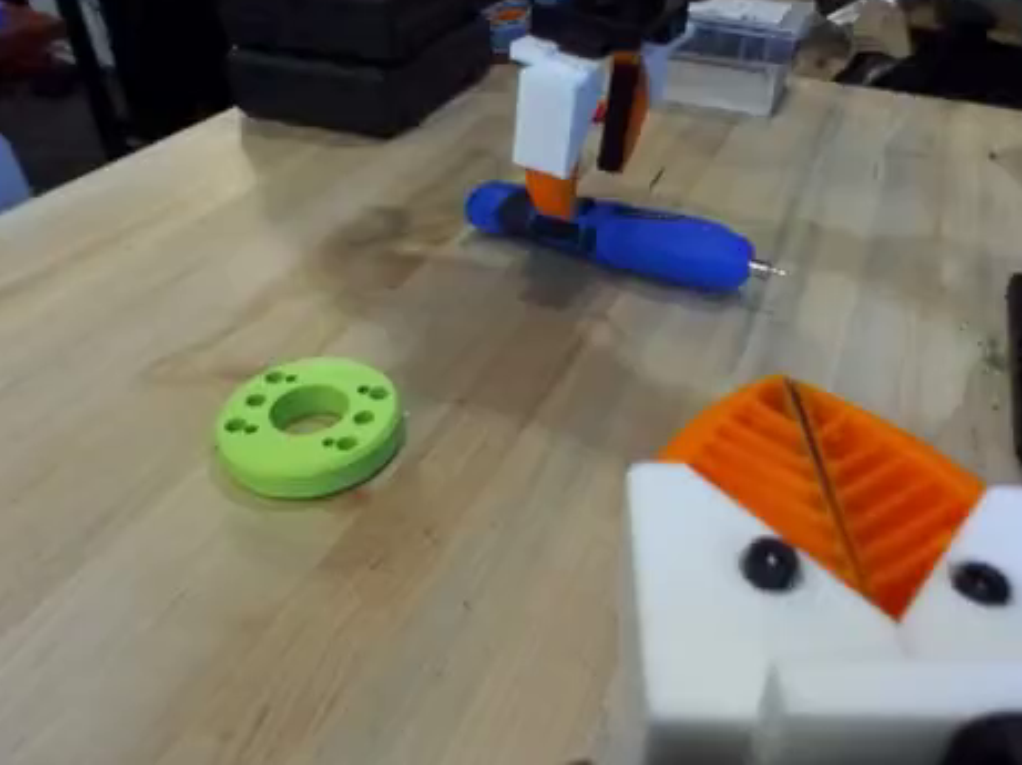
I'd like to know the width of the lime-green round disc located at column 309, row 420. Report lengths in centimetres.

Something like 8.4 centimetres.

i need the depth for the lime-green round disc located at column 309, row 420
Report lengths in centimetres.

I'd estimate 42.0 centimetres.

